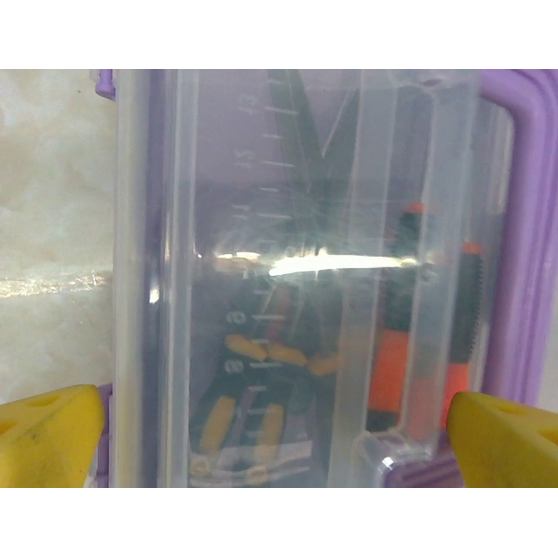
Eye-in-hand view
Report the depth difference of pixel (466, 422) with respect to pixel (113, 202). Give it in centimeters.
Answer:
Roughly -8.6 cm
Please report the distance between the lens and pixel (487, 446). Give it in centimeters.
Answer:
Roughly 7.8 cm
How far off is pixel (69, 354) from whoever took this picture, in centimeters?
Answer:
Roughly 17.6 cm
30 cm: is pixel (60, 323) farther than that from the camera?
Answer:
Nope
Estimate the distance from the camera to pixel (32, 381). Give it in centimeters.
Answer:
Roughly 17.3 cm
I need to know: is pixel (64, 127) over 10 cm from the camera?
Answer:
Yep
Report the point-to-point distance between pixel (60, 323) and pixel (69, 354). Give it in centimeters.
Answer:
Roughly 1.7 cm
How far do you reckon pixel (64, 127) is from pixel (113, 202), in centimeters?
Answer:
Roughly 4.1 cm
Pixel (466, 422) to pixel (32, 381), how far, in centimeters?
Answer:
Roughly 19.3 cm
